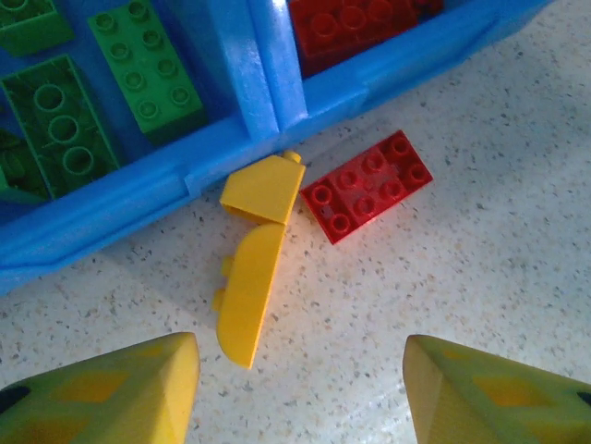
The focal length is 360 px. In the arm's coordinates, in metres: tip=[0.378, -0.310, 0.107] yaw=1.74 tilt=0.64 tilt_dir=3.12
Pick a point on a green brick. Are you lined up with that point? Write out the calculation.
Green brick: at (164, 104)
Going straight down, the gripper lands at: (276, 315)
Gap right in the image ≈ -0.056 m
Gap up in the image ≈ 0.100 m
Image right, in the arm's axes = (cos(yaw), sin(yaw)) = (cos(1.74), sin(1.74)) = (-0.168, 0.986)
Image up, in the arm's axes = (-sin(yaw), cos(yaw)) = (-0.986, -0.168)
Move = gap right · image right + gap up · image up = -0.056 · (-0.168, 0.986) + 0.100 · (-0.986, -0.168) = (-0.089, -0.072) m
Target = tip + move = (0.378, -0.310) + (-0.089, -0.072) = (0.289, -0.382) m
Length of the move = √((-0.089)² + (-0.072)²) = 0.114 m
Lined up (within 0.02 m)? 0.114 ≥ 0.02, so no
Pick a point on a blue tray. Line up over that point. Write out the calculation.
Blue tray: at (235, 45)
Going straight down, the gripper lands at: (276, 315)
Gap right in the image ≈ -0.020 m
Gap up in the image ≈ 0.088 m
Image right, in the arm's axes = (cos(yaw), sin(yaw)) = (cos(1.74), sin(1.74)) = (-0.168, 0.986)
Image up, in the arm's axes = (-sin(yaw), cos(yaw)) = (-0.986, -0.168)
Move = gap right · image right + gap up · image up = -0.020 · (-0.168, 0.986) + 0.088 · (-0.986, -0.168) = (-0.083, -0.035) m
Target = tip + move = (0.378, -0.310) + (-0.083, -0.035) = (0.295, -0.345) m
Length of the move = √((-0.083)² + (-0.035)²) = 0.090 m
Lined up before the move (within 0.02 m)? 0.090 ≥ 0.02, so no
